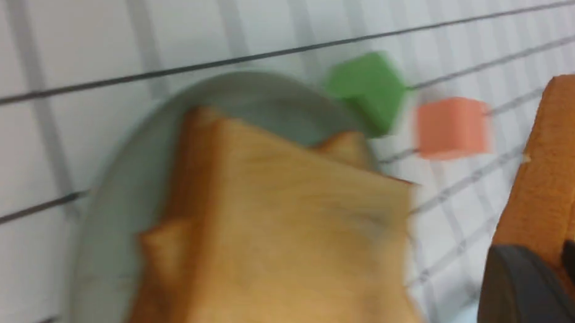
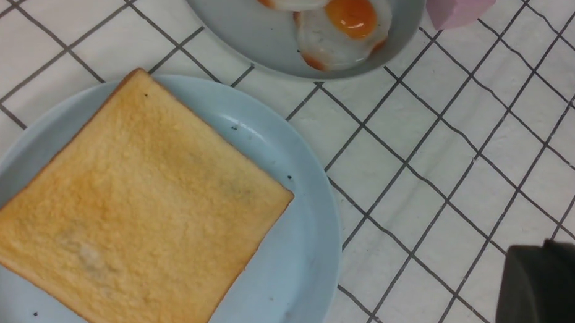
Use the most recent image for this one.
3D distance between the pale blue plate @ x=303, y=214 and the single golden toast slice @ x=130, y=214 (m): 0.11
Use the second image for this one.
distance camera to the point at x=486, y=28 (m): 0.44
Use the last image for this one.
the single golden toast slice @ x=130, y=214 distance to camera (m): 0.28
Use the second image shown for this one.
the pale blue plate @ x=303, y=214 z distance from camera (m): 0.34
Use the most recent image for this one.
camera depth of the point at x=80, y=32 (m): 0.34
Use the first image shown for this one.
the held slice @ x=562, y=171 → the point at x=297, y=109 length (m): 0.21
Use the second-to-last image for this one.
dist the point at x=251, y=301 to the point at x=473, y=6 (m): 0.41
